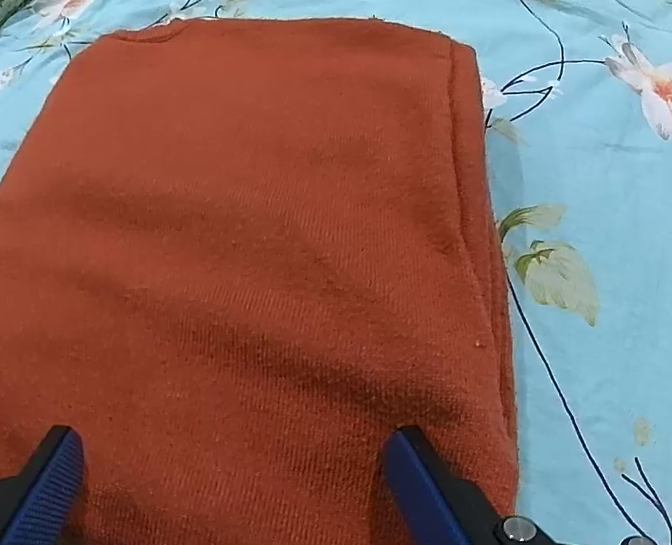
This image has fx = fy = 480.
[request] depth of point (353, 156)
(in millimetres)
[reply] Around 174 millimetres
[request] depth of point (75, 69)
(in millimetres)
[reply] Around 237 millimetres
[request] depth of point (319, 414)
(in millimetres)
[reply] Around 122 millimetres
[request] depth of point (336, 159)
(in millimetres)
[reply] Around 173 millimetres
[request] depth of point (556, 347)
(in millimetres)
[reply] Around 167 millimetres
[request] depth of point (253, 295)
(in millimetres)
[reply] Around 141 millimetres
